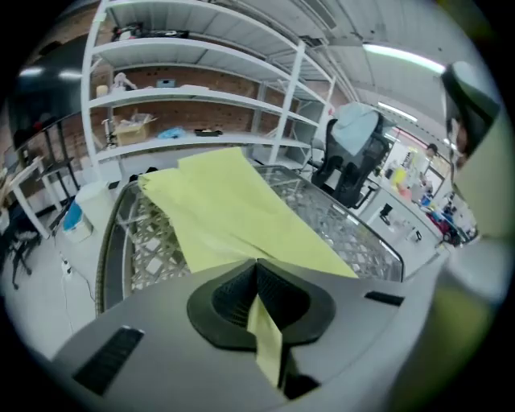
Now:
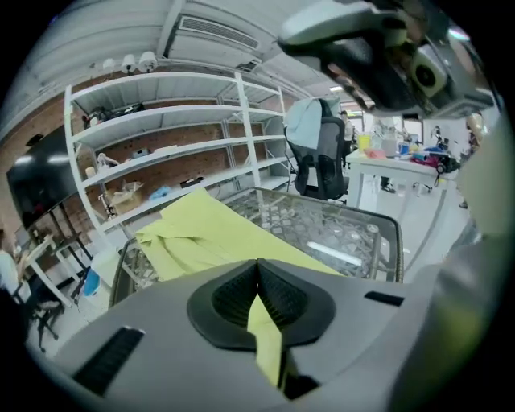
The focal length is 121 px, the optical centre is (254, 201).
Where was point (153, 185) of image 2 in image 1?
[165, 123]
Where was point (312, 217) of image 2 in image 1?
[345, 228]
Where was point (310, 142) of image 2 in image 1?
[351, 147]
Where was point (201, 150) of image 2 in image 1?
[229, 103]
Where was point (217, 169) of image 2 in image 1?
[237, 128]
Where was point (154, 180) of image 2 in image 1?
[168, 118]
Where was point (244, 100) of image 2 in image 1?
[296, 72]
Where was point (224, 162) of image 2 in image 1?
[247, 124]
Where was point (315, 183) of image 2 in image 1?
[333, 186]
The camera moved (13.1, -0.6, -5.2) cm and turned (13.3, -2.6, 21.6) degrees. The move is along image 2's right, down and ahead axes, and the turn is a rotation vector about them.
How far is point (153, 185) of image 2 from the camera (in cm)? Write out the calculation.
In image 1: (165, 123)
Lens distortion: too large to triangulate
Estimated depth ≈ 137.9 cm
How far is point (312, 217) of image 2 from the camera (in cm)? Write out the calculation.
In image 1: (345, 228)
Lens distortion: too large to triangulate
Estimated depth ≈ 32.0 cm
